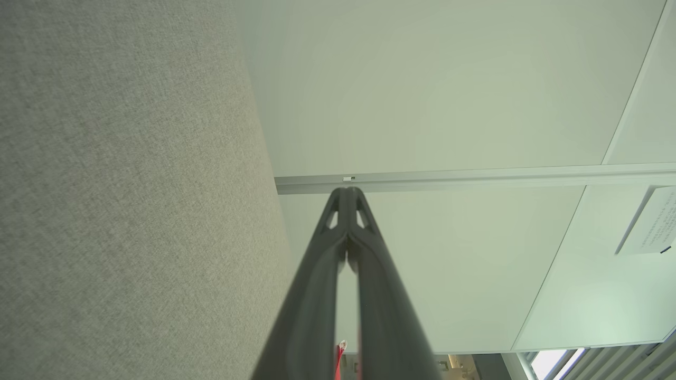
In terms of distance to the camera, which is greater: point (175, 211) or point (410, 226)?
My answer is point (410, 226).
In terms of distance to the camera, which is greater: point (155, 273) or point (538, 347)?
My answer is point (538, 347).
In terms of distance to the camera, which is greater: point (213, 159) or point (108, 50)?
My answer is point (213, 159).
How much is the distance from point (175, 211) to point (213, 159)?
I'd say 73 millimeters.
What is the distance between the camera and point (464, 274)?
Estimated at 979 millimeters.
